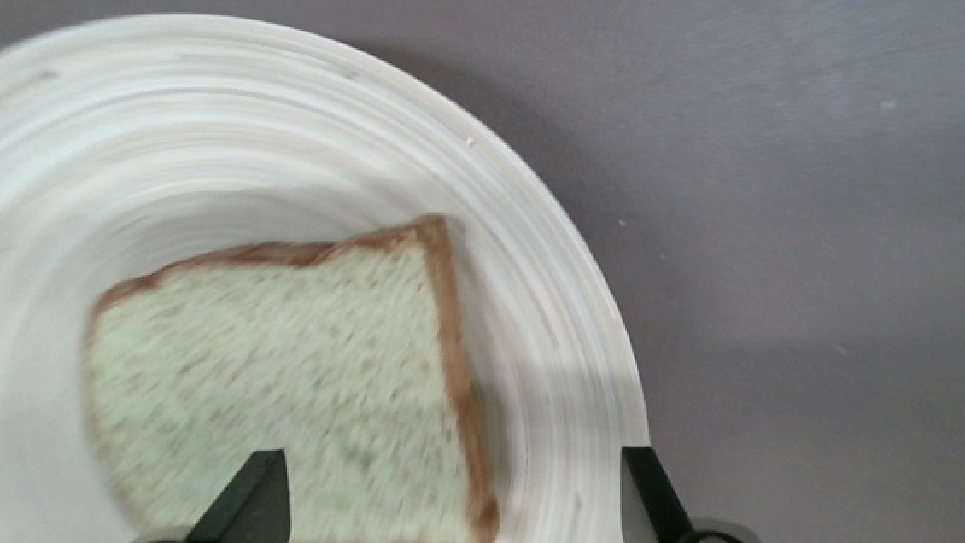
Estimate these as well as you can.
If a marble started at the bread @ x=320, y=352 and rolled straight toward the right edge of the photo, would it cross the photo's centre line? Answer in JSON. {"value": "yes"}
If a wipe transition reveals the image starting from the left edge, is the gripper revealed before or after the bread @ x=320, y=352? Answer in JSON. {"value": "after"}
